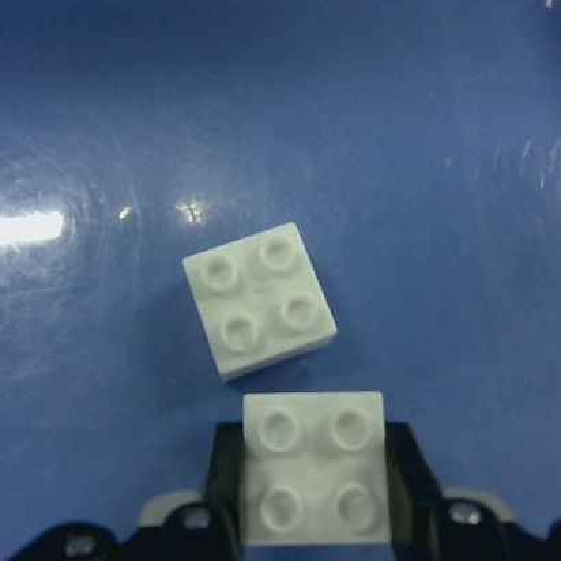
Carrying the blue tray near x=71, y=70 to the loose block near x=259, y=300 means a horizontal move to the right in the frame.
Moving the held block near x=315, y=466 over to the blue tray near x=71, y=70 requires a horizontal shift in the frame to the left.
toward the held block near x=315, y=466, the camera-relative depth direction for the blue tray near x=71, y=70: closer
In this shot, the vertical image direction of the loose block near x=259, y=300 with respect to the blue tray near x=71, y=70 is down.
Toward the blue tray near x=71, y=70, the held block near x=315, y=466 must move in the image in this vertical direction: up.
